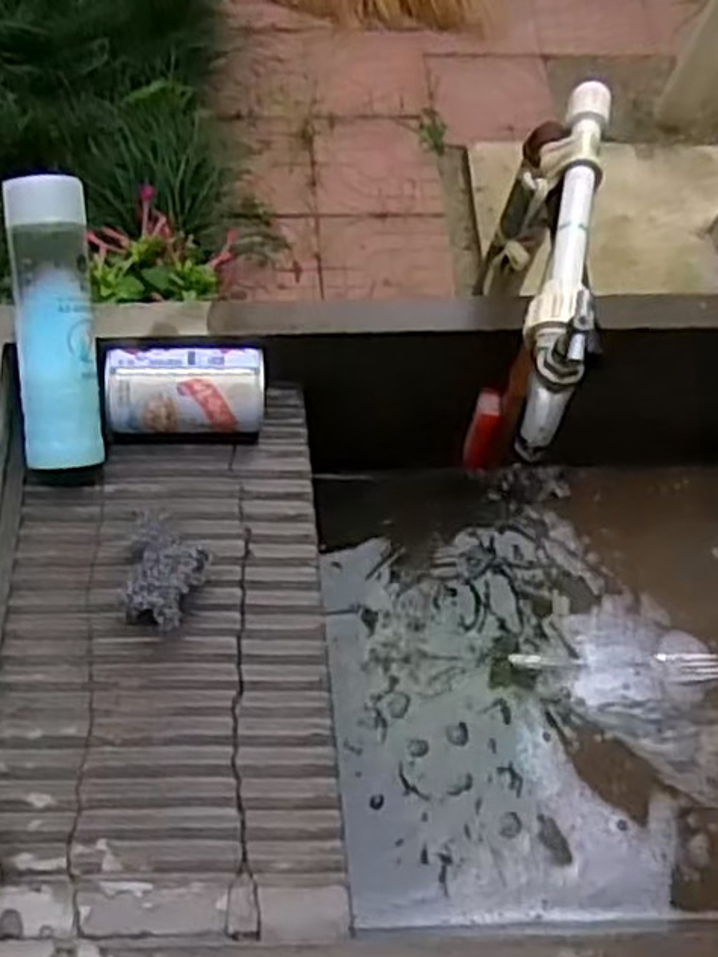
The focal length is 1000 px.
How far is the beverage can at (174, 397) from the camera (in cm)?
78.0
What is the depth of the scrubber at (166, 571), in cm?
70.8
